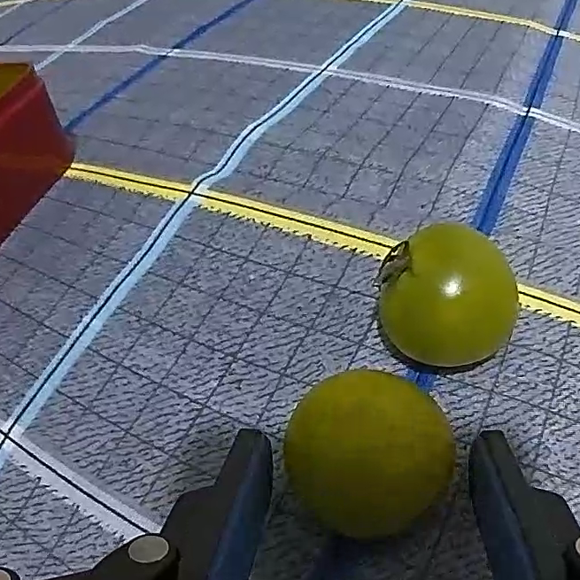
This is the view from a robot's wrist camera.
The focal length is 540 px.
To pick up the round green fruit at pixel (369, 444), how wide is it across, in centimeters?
3.4

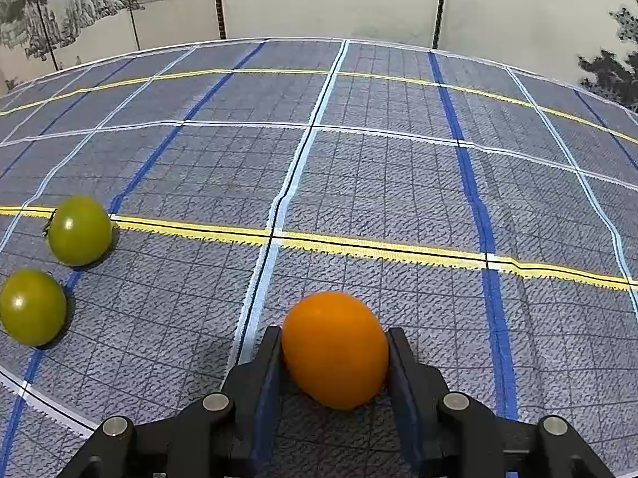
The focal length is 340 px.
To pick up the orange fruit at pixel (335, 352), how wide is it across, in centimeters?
3.3

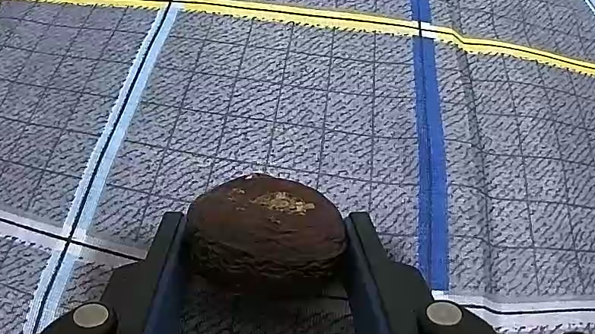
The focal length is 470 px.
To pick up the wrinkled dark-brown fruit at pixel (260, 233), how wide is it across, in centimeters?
3.7

